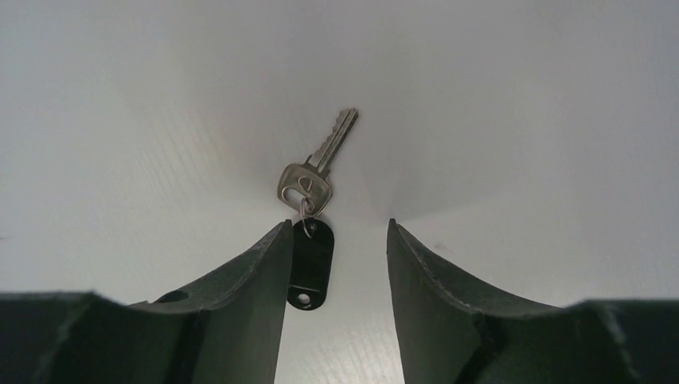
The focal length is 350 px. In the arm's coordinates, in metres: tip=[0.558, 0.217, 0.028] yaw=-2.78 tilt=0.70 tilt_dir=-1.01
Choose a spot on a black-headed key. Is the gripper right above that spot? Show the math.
Black-headed key: pixel (311, 255)
Spot straight below the gripper: (343, 222)
Error right in the picture ≈ -0.015 m
Error up in the picture ≈ -0.017 m
Picture right, in the arm's axes = (cos(yaw), sin(yaw)) = (cos(-2.78), sin(-2.78)) = (-0.935, -0.354)
Picture up, in the arm's axes = (-sin(yaw), cos(yaw)) = (0.354, -0.935)
Move = error right × picture right + error up × picture up = -0.015 × (-0.935, -0.354) + (-0.017) × (0.354, -0.935) = (0.008, 0.021) m
Goal = tip + move = (0.558, 0.217) + (0.008, 0.021) = (0.566, 0.238) m
Distance to move = √(0.008² + 0.021²) = 0.022 m
Lined up (within 0.02 m)? 0.022 ≥ 0.02, so no
